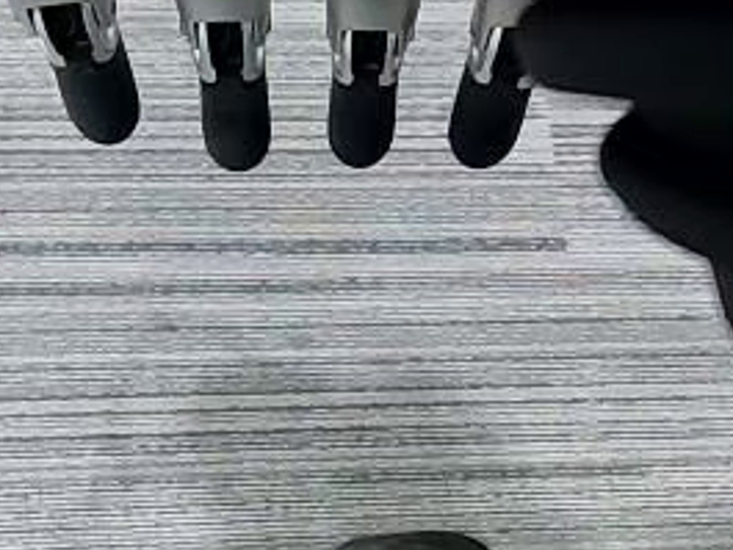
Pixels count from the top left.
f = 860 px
### How far apart are the point at (x=634, y=490) and the point at (x=396, y=543) in real space, point to point?
(1) 0.243 m (2) 0.160 m (3) 0.368 m
2

### Estimate the true distance between the point at (x=399, y=543) and the point at (x=582, y=266).
(1) 0.402 m (2) 0.231 m (3) 0.133 m
2

### I want to know how far the point at (x=396, y=543) is from the camera.
(1) 0.734 m (2) 0.518 m
2

### How far from the camera would you say the point at (x=200, y=363) is?
(1) 0.541 m (2) 1.935 m (3) 3.659 m (4) 1.024 m
1

